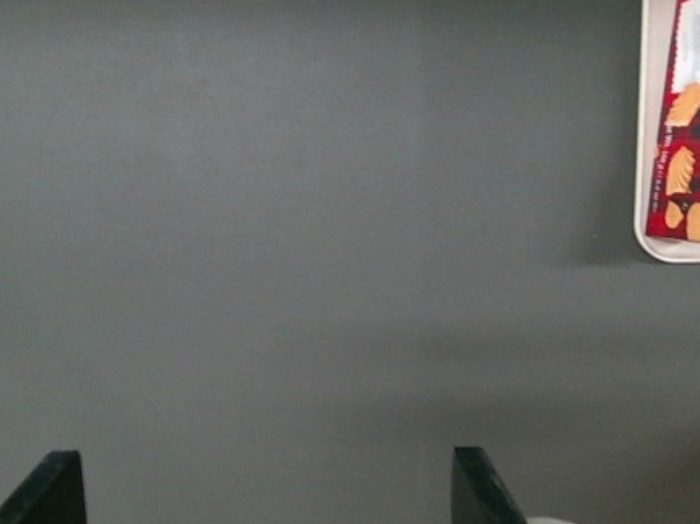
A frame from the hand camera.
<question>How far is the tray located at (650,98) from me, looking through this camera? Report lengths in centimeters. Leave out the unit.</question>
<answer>55.3</answer>
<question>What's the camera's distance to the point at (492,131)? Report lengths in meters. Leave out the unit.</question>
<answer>0.554</answer>
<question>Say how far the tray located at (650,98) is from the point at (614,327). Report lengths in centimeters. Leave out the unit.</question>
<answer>20.1</answer>
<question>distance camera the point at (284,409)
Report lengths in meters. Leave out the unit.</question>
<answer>0.584</answer>
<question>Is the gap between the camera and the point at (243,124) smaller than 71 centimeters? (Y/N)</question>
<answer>Y</answer>
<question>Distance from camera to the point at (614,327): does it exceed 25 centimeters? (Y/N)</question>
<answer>Y</answer>
